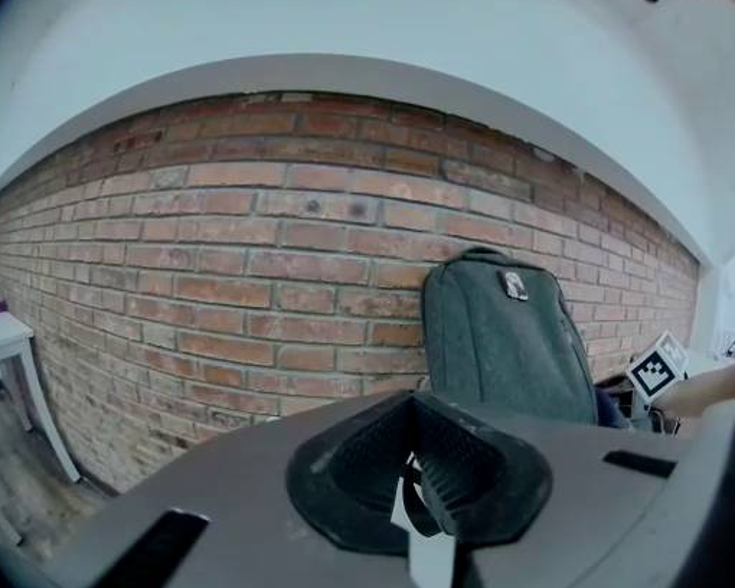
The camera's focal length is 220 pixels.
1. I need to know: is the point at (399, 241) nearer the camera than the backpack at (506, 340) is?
no
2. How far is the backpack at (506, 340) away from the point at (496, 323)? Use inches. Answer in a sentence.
The distance of the backpack at (506, 340) from the point at (496, 323) is about 1.1 inches.
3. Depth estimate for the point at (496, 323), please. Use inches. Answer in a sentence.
Along the camera's viewing axis, the point at (496, 323) is 10.1 inches out.
